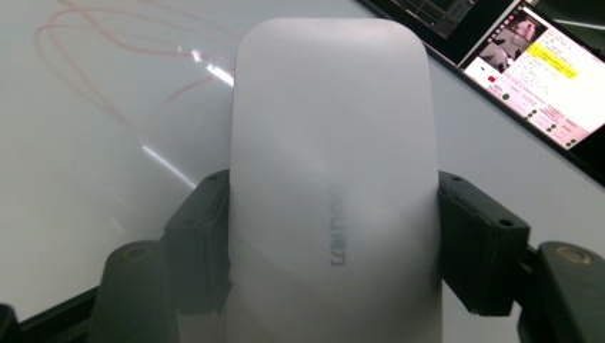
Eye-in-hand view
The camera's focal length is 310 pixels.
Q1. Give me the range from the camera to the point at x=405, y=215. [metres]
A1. 0.087 metres.

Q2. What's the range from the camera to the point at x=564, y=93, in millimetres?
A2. 1290 millimetres.

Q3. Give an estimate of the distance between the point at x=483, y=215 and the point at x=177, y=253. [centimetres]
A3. 7.1 centimetres.

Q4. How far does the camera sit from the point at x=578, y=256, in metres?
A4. 0.063 metres.

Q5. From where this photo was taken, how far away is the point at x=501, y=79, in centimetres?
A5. 137.5 centimetres.

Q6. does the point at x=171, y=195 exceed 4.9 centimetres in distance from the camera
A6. Yep.

